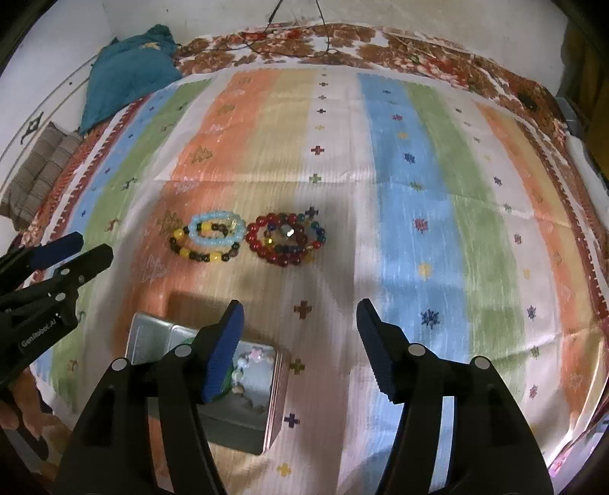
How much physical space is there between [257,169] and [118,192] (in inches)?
10.69

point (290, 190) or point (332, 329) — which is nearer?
point (332, 329)

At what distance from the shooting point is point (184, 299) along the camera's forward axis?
23.6 cm

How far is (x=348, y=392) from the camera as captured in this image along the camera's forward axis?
0.182 m

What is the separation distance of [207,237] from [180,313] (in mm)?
95

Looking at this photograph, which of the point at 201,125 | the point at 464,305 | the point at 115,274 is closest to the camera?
the point at 464,305

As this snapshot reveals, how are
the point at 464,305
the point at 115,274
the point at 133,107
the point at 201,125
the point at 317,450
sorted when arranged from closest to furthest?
1. the point at 317,450
2. the point at 464,305
3. the point at 115,274
4. the point at 201,125
5. the point at 133,107

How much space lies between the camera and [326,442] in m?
0.162

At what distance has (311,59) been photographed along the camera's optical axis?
1.628ft

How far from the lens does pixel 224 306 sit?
0.233 metres

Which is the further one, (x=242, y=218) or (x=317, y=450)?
(x=242, y=218)

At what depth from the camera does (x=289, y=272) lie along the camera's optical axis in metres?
0.248

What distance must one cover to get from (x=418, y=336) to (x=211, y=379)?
0.207 meters

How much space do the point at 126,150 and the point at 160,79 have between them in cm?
32.2

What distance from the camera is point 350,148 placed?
1.054ft

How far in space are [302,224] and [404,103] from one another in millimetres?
367

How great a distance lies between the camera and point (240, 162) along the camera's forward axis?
32.4 centimetres

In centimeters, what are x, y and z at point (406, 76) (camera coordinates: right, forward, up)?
(27.8, 45.8, 46.5)

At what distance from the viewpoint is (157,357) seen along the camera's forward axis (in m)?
0.189

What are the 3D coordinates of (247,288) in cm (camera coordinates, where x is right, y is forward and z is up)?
(-6.0, 24.2, -4.2)

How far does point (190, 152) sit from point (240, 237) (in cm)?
20.5

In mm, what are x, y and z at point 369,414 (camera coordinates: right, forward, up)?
(61, 170, -152)
